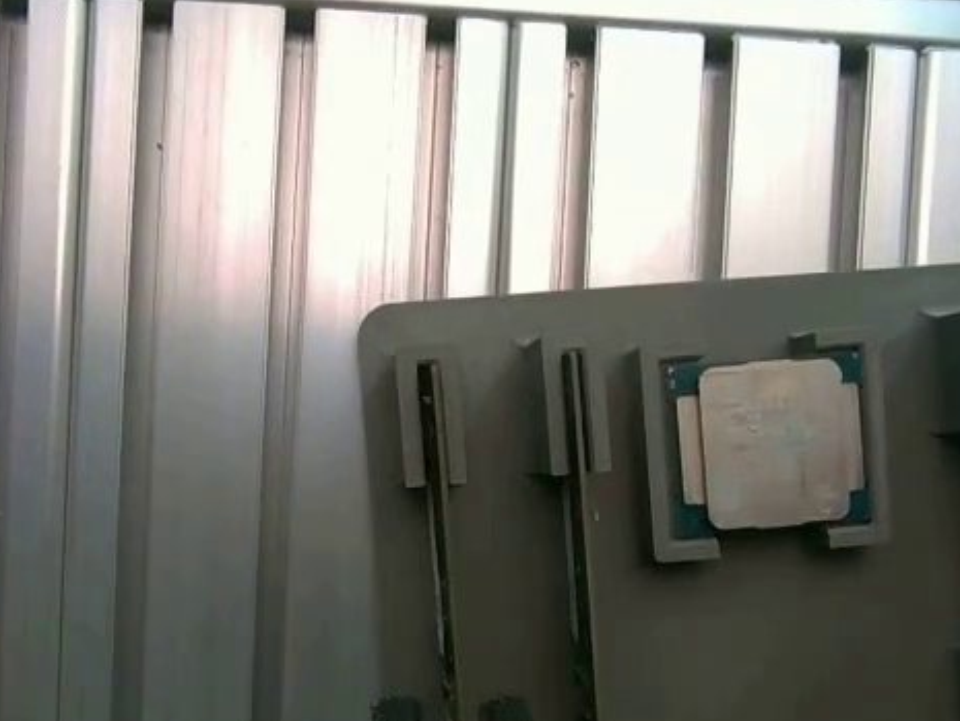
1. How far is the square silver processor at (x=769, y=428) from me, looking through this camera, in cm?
Looks like 21.1 cm.
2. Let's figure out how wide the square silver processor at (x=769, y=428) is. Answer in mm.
Looks like 48 mm.
